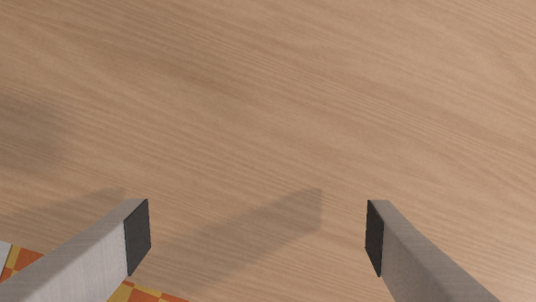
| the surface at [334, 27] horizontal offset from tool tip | right by 3.7 cm |
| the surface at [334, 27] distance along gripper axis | 4.2 cm |
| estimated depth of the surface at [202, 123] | 19.0 cm |
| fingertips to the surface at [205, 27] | 9.9 cm |
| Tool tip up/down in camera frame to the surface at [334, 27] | up |
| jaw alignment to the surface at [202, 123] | left by 3.1 cm, up by 3.8 cm |
